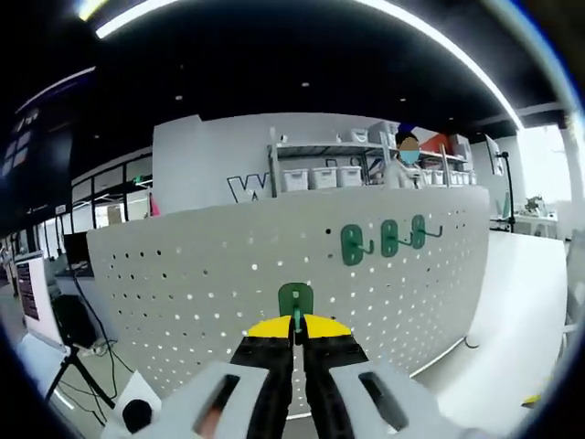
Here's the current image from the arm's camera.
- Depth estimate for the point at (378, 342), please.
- 22.1 cm
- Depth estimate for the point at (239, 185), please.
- 254.4 cm
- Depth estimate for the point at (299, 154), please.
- 248.0 cm
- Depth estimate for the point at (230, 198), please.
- 251.8 cm
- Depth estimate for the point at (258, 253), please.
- 18.5 cm
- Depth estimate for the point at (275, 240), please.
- 18.6 cm
